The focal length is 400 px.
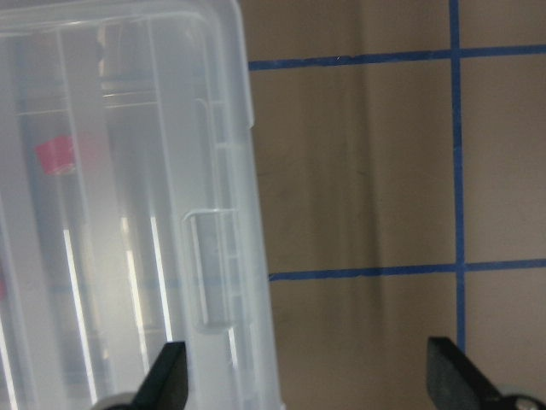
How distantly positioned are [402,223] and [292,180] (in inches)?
5.31

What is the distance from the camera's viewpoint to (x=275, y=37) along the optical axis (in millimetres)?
433

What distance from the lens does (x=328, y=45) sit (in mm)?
433

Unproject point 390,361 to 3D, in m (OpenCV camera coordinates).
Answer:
(0.138, 0.186, 0.472)

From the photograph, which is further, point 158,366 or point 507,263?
point 507,263

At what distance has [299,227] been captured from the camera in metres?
0.456

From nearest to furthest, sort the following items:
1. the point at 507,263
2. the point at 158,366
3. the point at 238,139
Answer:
the point at 158,366 → the point at 238,139 → the point at 507,263

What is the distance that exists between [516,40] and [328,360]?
41.7cm

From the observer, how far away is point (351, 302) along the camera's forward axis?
1.525 feet

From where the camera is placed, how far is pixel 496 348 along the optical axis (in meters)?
0.469

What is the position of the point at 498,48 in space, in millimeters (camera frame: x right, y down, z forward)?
(244, -171, 431)

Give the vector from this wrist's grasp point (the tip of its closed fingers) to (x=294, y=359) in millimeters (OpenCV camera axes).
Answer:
(12, 126, 314)

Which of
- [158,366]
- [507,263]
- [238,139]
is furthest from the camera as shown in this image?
[507,263]

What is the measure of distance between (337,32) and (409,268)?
27.7 centimetres

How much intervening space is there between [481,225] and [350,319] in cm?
18.6

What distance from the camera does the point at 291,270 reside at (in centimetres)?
46.2

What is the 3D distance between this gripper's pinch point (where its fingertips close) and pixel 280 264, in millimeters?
301

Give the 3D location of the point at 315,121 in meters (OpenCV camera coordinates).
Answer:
(0.045, -0.093, 0.442)

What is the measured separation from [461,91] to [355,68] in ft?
0.395

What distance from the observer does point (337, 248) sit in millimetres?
458

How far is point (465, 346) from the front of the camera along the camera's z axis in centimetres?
46.9

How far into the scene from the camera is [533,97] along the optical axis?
1.432 ft

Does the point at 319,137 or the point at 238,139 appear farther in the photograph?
the point at 319,137

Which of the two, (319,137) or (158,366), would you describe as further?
(319,137)

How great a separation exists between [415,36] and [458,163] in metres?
0.147

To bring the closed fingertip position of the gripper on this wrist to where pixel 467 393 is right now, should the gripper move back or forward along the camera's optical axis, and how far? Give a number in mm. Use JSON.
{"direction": "back", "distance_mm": 46}

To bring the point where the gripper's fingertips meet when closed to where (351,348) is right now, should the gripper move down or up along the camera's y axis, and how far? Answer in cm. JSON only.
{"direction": "down", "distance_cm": 11.3}
